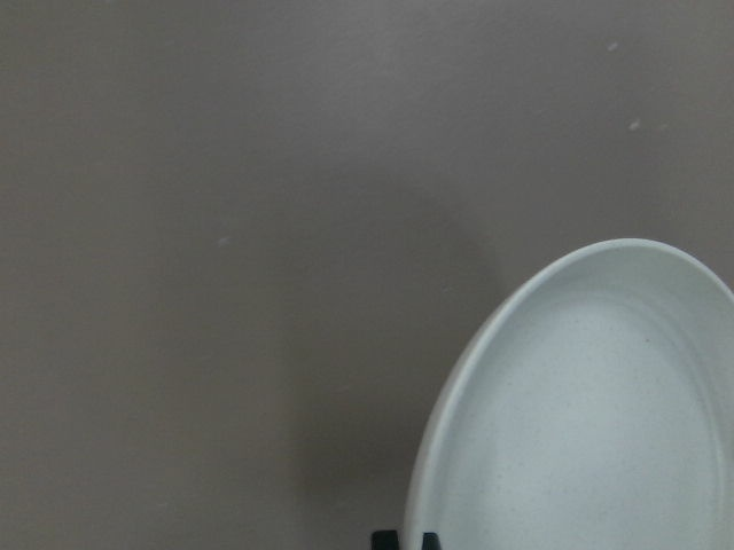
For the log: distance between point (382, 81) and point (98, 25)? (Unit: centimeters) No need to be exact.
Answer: 13 centimeters
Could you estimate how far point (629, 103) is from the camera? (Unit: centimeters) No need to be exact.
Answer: 36 centimeters
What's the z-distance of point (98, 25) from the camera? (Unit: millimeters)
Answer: 208 millimeters
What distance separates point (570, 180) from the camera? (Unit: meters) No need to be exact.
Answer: 0.34 meters
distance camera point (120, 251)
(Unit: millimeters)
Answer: 214 millimeters
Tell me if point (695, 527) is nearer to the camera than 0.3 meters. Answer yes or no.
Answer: Yes
